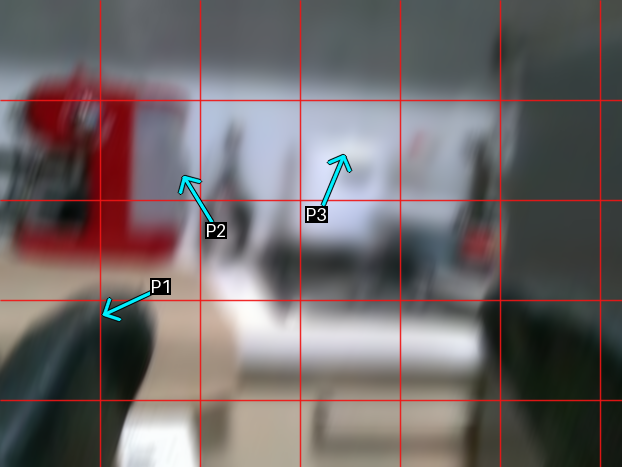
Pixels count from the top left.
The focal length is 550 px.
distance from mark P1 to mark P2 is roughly 0.912m
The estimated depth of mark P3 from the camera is 0.840m.
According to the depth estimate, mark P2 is 0.964m from the camera.
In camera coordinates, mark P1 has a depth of 0.081m.
